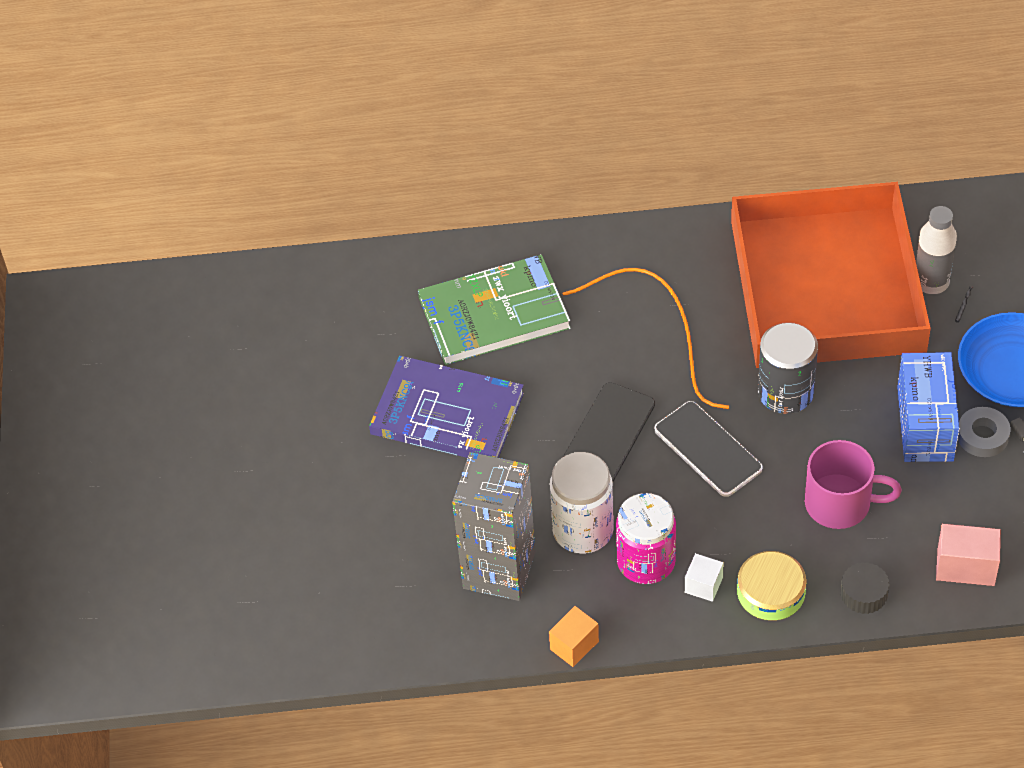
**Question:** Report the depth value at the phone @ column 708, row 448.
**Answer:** The camera is separated from the phone @ column 708, row 448 by 3.25m.

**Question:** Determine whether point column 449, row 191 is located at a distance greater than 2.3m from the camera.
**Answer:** Yep

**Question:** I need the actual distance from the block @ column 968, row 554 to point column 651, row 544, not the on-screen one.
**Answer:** Straight-line distance, the block @ column 968, row 554 to point column 651, row 544: 0.39m.

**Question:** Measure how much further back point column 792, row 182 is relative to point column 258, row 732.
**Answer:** The difference in camera distance, point column 792, row 182 minus point column 258, row 732, is 0.61m.

